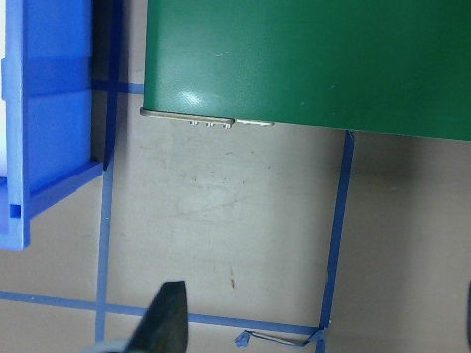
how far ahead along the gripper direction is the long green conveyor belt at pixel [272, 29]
about 23.3 cm
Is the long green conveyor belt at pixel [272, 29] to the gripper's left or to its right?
left
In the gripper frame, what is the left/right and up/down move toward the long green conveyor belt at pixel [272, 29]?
left 3.4 cm, up 11.1 cm
